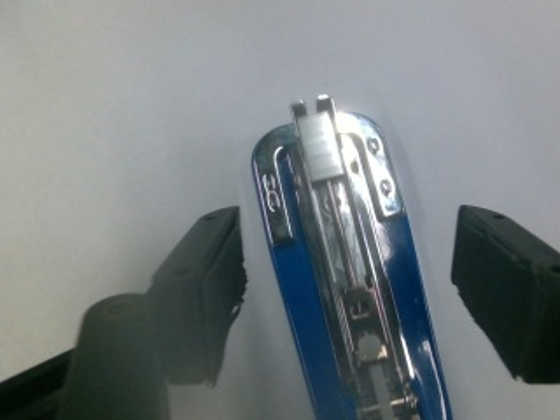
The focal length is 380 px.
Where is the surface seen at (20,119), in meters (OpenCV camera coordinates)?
(-0.122, -0.043, 0.190)

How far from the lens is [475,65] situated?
0.16 meters

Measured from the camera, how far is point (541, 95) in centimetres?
15.6

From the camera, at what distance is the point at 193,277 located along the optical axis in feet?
0.23

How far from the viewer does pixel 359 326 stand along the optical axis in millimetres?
122

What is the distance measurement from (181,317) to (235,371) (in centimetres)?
9.5

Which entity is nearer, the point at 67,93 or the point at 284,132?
the point at 284,132

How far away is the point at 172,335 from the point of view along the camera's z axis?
0.230 feet

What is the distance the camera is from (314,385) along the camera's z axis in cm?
13.9

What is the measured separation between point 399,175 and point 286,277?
65 millimetres

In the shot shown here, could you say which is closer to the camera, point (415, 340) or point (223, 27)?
point (415, 340)

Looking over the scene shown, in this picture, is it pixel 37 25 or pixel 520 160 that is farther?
pixel 37 25

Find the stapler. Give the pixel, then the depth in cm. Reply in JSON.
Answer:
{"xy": [294, 289], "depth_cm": 14.5}

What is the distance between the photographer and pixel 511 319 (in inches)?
2.81

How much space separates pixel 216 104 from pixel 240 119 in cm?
1.4

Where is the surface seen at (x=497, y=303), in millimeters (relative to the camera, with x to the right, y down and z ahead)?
(46, 20, 76)

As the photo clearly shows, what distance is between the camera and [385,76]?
16.9 cm

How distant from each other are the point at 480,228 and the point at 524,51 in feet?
0.42
